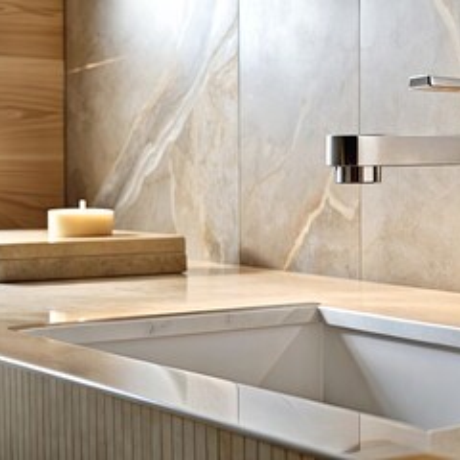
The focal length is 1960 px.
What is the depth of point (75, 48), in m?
2.16
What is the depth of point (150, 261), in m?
1.72
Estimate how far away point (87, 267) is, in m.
1.68
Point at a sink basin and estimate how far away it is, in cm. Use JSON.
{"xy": [378, 368], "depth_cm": 140.5}
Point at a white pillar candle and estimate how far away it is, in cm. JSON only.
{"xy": [79, 221], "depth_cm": 172.2}
